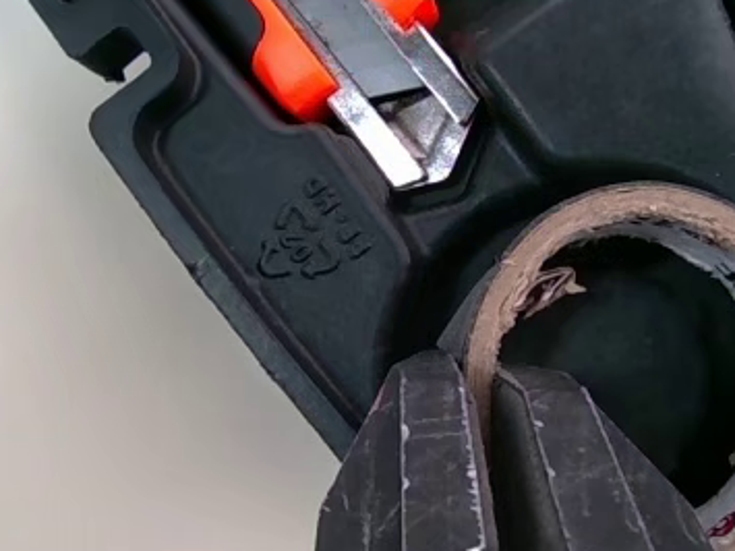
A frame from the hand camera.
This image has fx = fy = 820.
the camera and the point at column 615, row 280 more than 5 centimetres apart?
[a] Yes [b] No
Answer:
a
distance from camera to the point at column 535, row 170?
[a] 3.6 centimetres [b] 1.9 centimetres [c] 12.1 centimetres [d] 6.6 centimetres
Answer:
c
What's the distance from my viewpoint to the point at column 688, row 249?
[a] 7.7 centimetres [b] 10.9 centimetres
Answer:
b
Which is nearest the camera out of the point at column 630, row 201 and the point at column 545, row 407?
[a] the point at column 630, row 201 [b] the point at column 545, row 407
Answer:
b
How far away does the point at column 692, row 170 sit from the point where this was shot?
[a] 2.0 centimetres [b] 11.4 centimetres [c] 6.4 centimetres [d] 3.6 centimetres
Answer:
b
